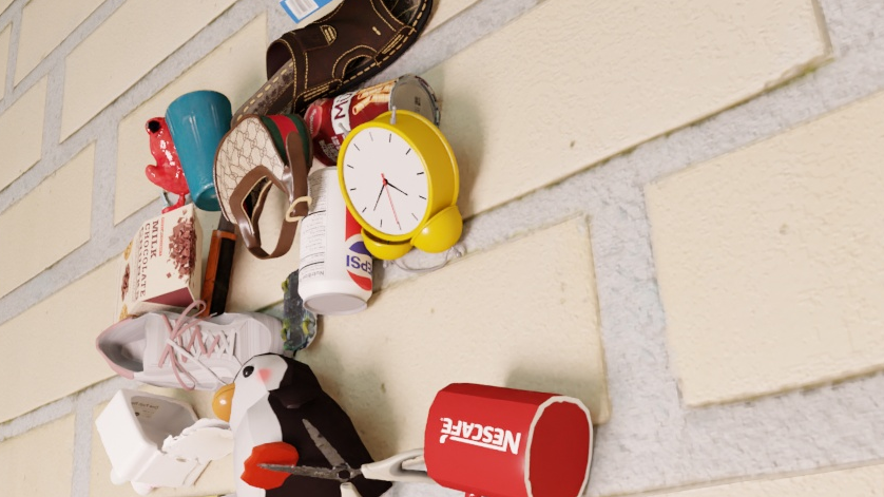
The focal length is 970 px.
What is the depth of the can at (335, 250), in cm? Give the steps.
Opposite edges: (336, 167), (335, 315)
Physical size across the view ≈ 14.4 cm
Size in the image = √((336 - 335)² + (315 - 167)²) = 148 px
Distance from the camera = focal length × physical size / size in the image = 970 × 14.4 / 148 = 94.4 cm
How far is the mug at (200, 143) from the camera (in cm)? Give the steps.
Opposite edges: (214, 90), (199, 208)
Physical size across the view ≈ 13.4 cm
Size in the image = √((214 - 199)² + (208 - 90)²) = 119 px
Distance from the camera = focal length × physical size / size in the image = 970 × 13.4 / 119 = 109.2 cm
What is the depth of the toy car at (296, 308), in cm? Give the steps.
Opposite edges: (296, 270), (302, 349)
Physical size across the view ≈ 8.1 cm
Size in the image = √((302 - 296)² + (349 - 270)²) = 79 px
Distance from the camera = focal length × physical size / size in the image = 970 × 8.1 / 79 = 99.5 cm
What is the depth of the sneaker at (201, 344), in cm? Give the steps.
Opposite edges: (97, 348), (284, 348)
Physical size across the view ≈ 20.0 cm
Size in the image = 284 - 97 = 187 px
Distance from the camera = focal length × physical size / size in the image = 970 × 20.0 / 187 = 103.7 cm
